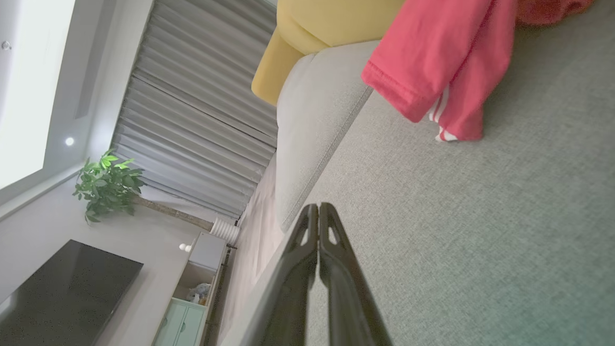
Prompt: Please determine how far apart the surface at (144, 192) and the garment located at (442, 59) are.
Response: 435.1 cm.

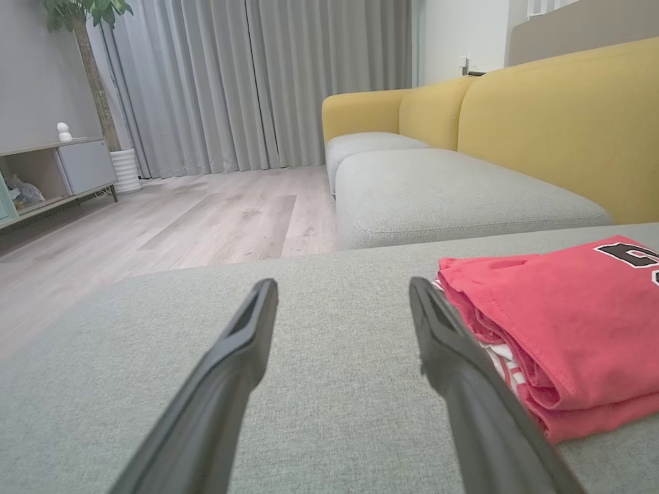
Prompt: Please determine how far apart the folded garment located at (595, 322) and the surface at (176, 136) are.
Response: 399.1 cm.

